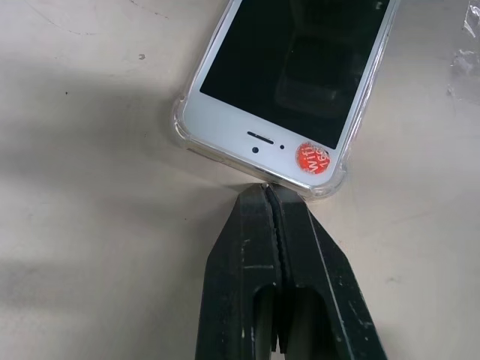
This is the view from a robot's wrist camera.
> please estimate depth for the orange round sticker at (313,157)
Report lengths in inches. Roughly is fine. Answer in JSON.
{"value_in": 4}
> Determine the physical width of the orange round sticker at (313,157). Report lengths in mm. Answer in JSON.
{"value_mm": 12}
